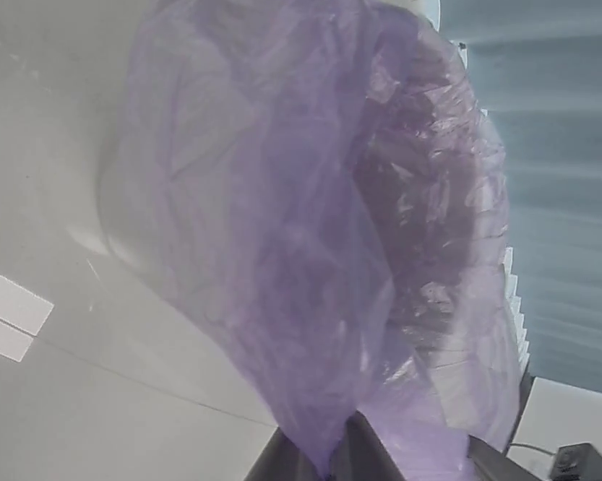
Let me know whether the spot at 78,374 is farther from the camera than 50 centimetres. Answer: no
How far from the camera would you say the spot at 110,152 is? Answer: 29.6 centimetres
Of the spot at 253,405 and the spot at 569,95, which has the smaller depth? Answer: the spot at 253,405
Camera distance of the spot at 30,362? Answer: 26.9 centimetres
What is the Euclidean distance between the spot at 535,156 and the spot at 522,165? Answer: 4.0 centimetres
